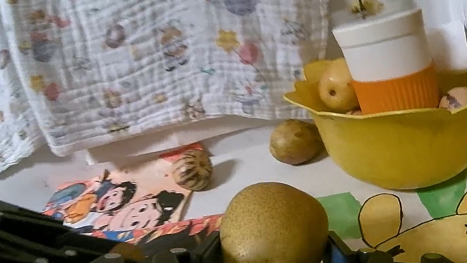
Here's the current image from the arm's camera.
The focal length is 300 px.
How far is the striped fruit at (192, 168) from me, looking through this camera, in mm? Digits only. 356
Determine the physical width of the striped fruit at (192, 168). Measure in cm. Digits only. 4.9
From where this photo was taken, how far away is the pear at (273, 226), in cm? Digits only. 12.0
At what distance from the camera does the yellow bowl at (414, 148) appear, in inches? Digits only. 8.2
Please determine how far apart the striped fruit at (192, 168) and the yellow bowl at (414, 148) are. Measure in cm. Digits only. 25.1
